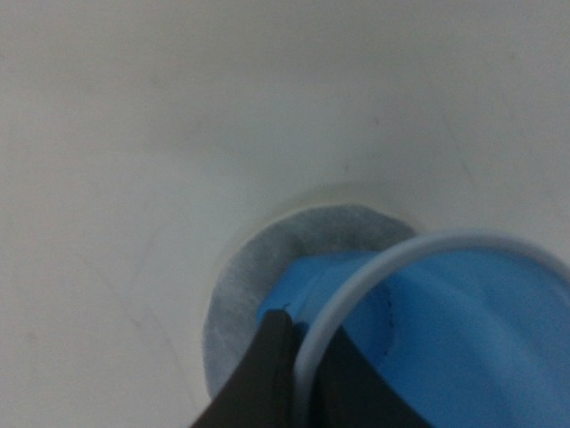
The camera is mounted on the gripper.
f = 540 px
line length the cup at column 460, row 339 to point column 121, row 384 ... 10.7 cm.
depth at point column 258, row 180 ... 17.8 cm.
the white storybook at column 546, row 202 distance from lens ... No white storybook in this image.
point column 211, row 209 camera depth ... 17.6 cm.
